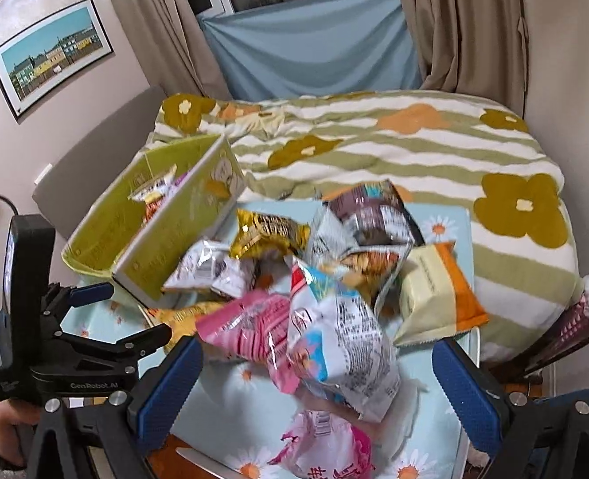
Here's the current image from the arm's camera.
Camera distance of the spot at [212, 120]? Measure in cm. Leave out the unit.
119.5
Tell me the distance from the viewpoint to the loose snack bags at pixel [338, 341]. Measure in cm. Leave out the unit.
15.4
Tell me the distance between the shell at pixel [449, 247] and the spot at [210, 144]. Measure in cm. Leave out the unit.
not in frame
